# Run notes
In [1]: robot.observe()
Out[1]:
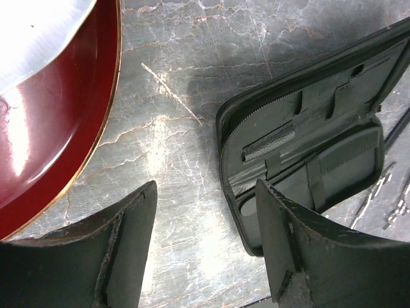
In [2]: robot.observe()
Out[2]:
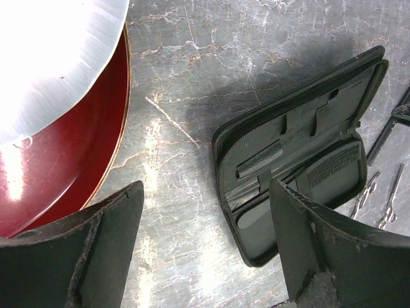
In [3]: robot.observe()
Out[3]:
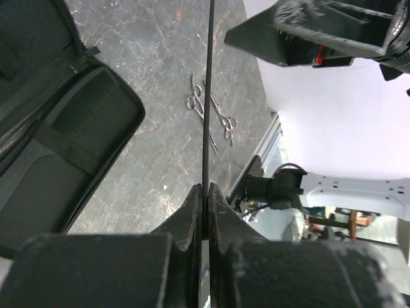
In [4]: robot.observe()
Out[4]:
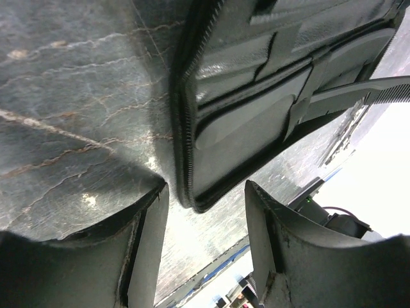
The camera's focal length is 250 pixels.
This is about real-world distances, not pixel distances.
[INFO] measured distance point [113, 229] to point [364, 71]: 25.4 cm
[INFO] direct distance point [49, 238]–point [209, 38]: 11.1 cm
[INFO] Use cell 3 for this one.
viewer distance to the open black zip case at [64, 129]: 26.7 cm
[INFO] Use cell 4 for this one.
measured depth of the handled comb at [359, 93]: 22.0 cm
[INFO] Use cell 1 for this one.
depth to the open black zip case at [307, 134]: 26.1 cm
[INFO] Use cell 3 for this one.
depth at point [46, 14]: 24.1 cm
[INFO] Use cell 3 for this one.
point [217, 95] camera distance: 53.0 cm
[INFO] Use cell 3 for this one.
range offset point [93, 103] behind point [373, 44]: 12.1 cm
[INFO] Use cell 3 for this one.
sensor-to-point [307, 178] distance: 53.2 cm
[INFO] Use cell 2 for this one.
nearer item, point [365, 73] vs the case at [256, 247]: point [365, 73]
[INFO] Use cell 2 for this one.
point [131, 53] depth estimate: 18.3 cm
